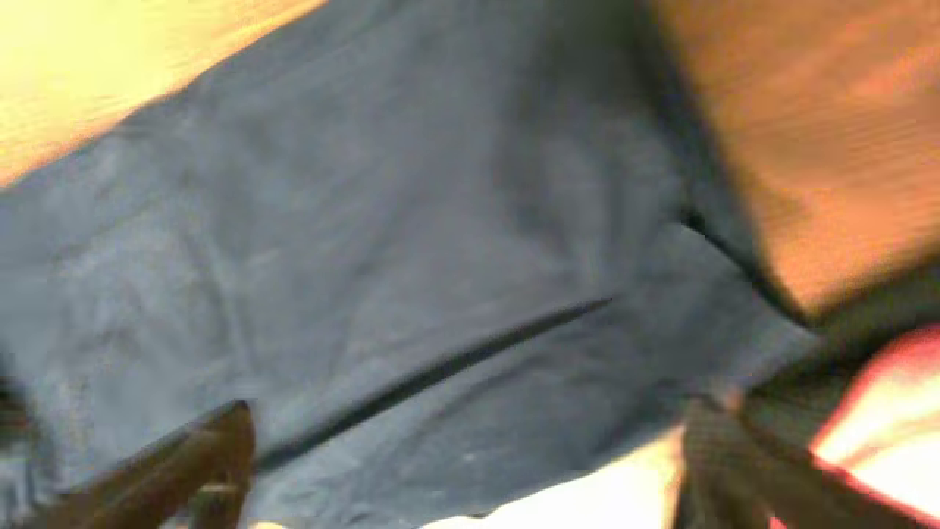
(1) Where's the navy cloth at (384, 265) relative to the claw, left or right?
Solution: The navy cloth at (384, 265)? left.
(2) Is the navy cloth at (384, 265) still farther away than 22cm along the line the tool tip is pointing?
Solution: No
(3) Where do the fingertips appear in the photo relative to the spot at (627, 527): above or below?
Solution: The fingertips appear above the spot at (627, 527) in the photo.
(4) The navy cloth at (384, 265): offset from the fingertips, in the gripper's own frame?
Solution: The gripper should go 4.7cm left, 4.2cm down and 17.3cm forward.
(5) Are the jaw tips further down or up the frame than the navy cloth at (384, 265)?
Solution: The jaw tips are further down in the frame.
